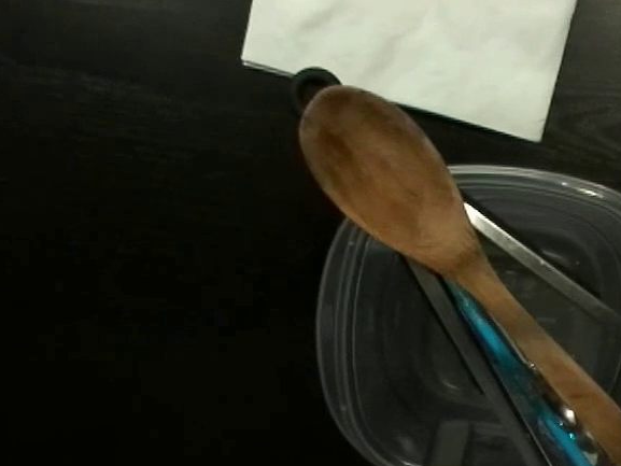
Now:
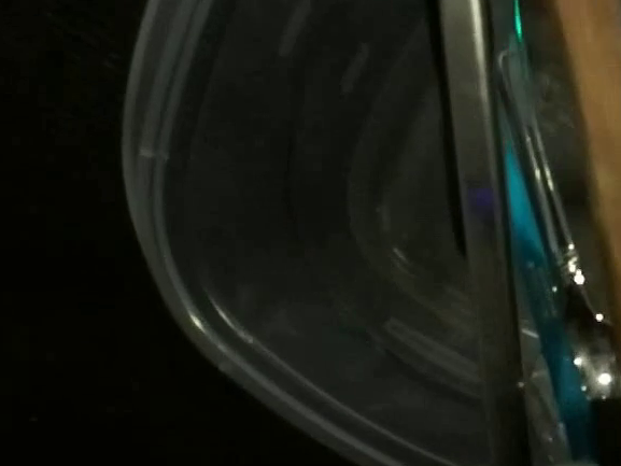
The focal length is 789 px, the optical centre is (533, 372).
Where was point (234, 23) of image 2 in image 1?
[353, 339]
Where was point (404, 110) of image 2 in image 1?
[425, 318]
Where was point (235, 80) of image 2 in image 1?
[361, 360]
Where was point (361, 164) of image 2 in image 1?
[416, 354]
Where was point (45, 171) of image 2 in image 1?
[260, 419]
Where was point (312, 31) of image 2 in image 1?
[380, 320]
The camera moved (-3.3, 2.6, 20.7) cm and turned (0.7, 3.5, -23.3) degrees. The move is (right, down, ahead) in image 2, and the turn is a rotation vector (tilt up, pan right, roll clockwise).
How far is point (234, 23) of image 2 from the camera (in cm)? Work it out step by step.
In image 1: (353, 339)
Lens distortion: small
Corrected for the turn = (353, 339) rotated by (-0.7, -3.5, 23.3) degrees = (329, 269)
Disparity in y = 269 - 23 = 246 px
Pixels from centre = 269 - 372 = -103 px
Depth = (focal length * move down - pixels from centre * move ahead) / disparity = (789 * 2.6 - (-103) * 20.7) / 246 = (2051.4 - (-2132.1)) / 246 = 4183.5 / 246 = 17.0 cm
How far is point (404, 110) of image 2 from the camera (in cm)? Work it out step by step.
In image 1: (425, 318)
Lens distortion: small
Corrected for the turn = (425, 318) rotated by (-0.7, -3.5, 23.3) degrees = (406, 279)
Disparity in y = 279 - 110 = 169 px
Pixels from centre = 279 - 372 = -93 px
Depth = (focal length * move down - pixels from centre * move ahead) / disparity = (789 * 2.6 - (-93) * 20.7) / 169 = (2051.4 - (-1925.1)) / 169 = 3976.5 / 169 = 23.5 cm
